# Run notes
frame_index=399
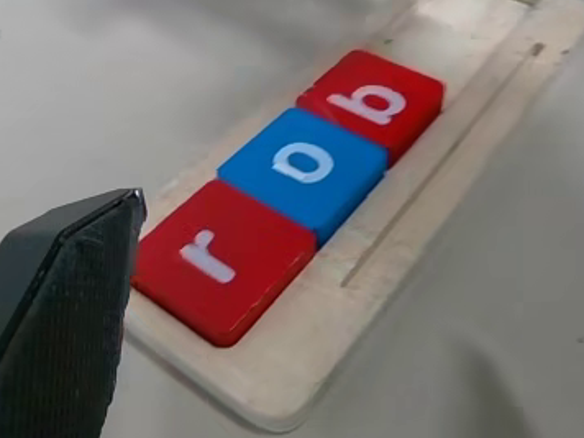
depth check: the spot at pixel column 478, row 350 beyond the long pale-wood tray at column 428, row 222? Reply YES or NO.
NO.
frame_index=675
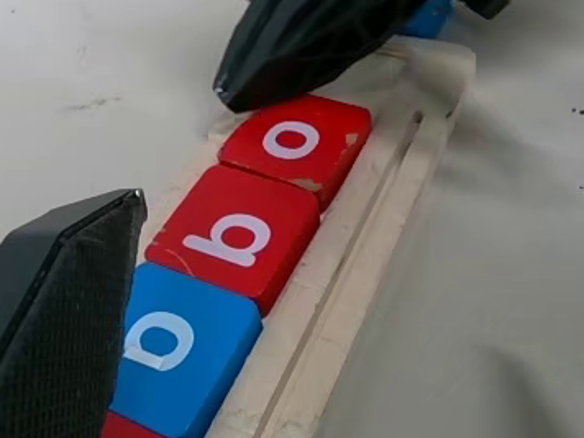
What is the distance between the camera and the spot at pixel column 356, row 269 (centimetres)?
14.7 cm.
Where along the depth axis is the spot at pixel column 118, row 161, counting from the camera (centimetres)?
18.6 cm.
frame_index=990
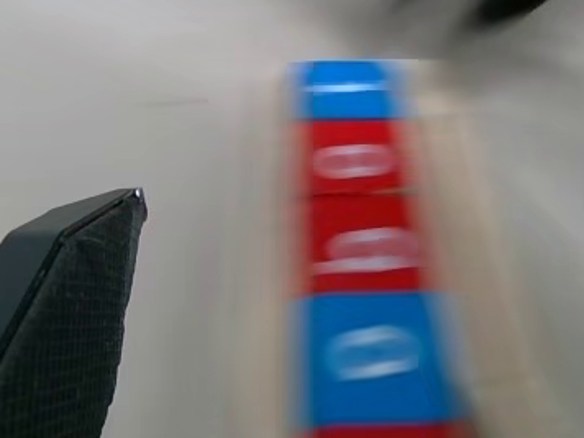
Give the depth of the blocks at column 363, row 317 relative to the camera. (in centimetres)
15.2 cm.
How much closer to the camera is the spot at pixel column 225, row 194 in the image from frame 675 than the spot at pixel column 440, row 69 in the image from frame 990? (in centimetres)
7.1 cm.
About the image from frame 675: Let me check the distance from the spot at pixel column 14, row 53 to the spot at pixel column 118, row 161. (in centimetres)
8.0 cm.
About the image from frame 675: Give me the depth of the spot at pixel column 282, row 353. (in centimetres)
13.4 cm.
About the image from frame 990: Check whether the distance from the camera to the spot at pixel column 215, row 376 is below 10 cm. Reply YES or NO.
NO.
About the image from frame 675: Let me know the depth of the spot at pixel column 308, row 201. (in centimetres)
15.2 cm.
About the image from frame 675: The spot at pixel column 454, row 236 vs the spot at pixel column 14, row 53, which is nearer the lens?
The spot at pixel column 454, row 236.
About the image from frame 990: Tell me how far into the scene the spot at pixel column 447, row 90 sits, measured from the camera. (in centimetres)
21.9 cm.
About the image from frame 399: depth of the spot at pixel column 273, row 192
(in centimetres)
15.0 cm.
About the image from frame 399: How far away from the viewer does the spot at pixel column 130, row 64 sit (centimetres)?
20.4 cm.
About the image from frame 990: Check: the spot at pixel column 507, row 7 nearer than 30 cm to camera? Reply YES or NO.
YES.
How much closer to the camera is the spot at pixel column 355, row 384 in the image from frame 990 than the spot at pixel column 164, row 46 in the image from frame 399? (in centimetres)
7.0 cm.
